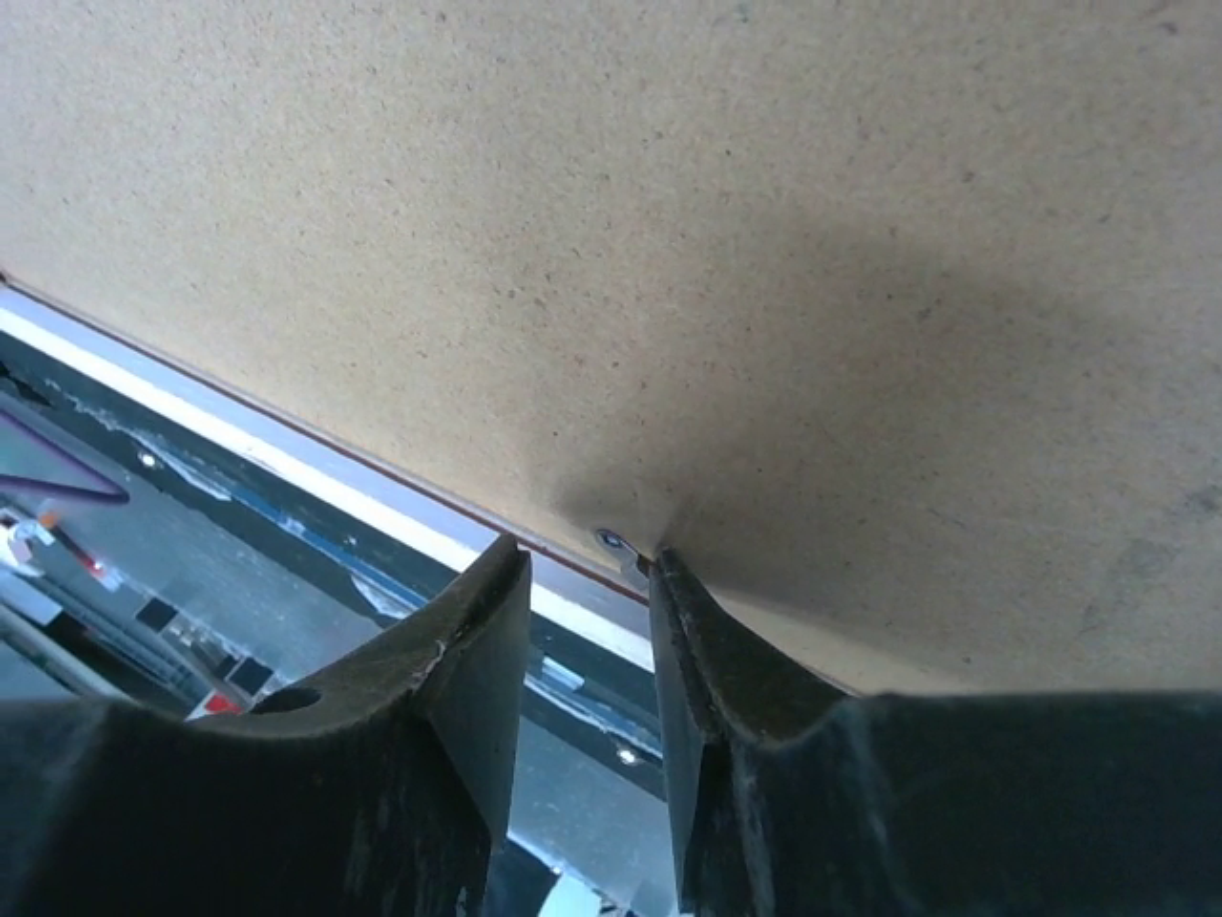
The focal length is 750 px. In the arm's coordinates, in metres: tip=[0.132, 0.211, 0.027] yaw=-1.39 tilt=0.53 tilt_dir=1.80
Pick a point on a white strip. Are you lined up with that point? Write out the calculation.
White strip: at (146, 381)
Spot straight below the gripper: (612, 526)
Error right in the picture ≈ -0.139 m
Error up in the picture ≈ -0.012 m (measured parallel to the ground, though from here the point appears above the landing spot)
Picture right, in the arm's axes = (cos(yaw), sin(yaw)) = (cos(-1.39), sin(-1.39)) = (0.180, -0.984)
Picture up, in the arm's axes = (-sin(yaw), cos(yaw)) = (0.984, 0.180)
Move = error right × picture right + error up × picture up = -0.139 × (0.180, -0.984) + (-0.012) × (0.984, 0.180) = (-0.037, 0.135) m
Target = tip + move = (0.132, 0.211) + (-0.037, 0.135) = (0.095, 0.346) m
Distance to move = √((-0.037)² + 0.135²) = 0.140 m
Lined up (within 0.02 m)? 0.140 ≥ 0.02, so no
